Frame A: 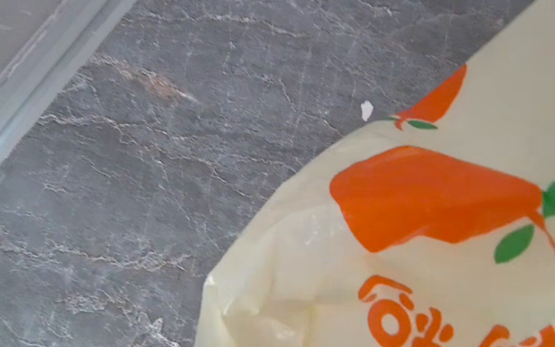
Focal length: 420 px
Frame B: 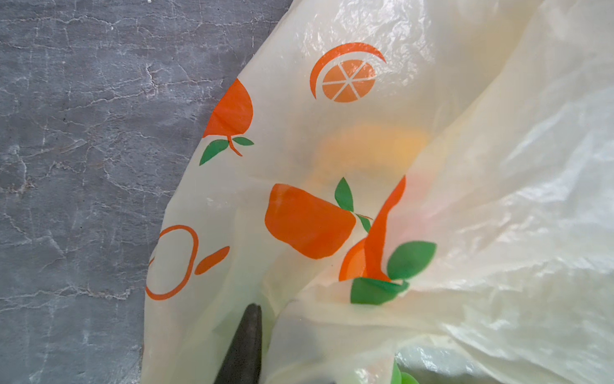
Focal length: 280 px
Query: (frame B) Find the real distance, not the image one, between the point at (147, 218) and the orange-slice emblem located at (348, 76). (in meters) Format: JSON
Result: {"result_m": 0.155}
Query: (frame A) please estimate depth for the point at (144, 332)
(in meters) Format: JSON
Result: {"result_m": 0.200}
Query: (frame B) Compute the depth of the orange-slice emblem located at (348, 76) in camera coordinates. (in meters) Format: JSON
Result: {"result_m": 0.188}
